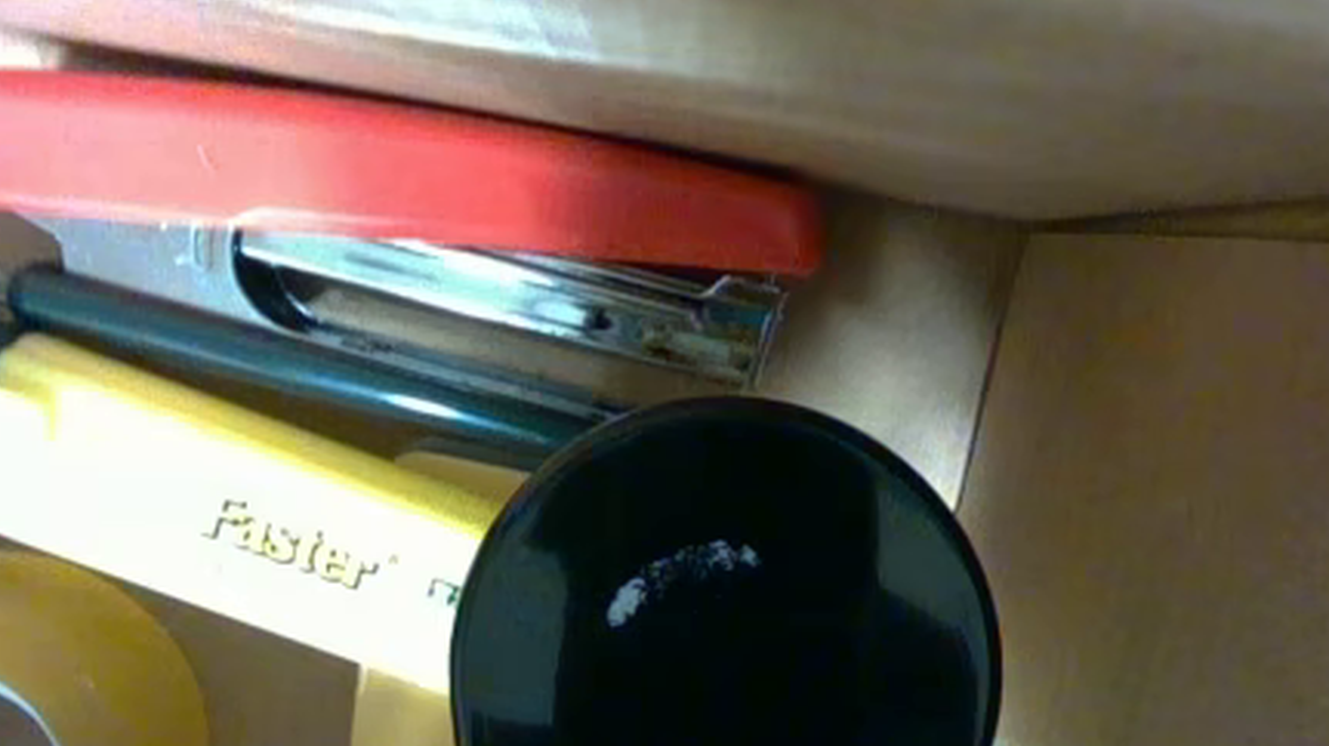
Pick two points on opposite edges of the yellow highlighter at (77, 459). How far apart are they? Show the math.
Physical span ≈ 2.3 cm
Edge pixels: (45, 550), (113, 362)
Span in the image = √((113 - 45)² + (550 - 362)²) = 200 px
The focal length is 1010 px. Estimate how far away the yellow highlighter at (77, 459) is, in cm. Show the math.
Depth = focal length · physical span / span in the image = 1010 · 2.3 / 200 = 11.6 cm
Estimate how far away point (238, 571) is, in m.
0.115
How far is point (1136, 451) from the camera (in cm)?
9.9
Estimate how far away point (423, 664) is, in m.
0.120
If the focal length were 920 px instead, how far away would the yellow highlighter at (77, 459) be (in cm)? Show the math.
Depth = focal length · physical span / span in the image = 920 · 2.3 / 200 = 10.6 cm
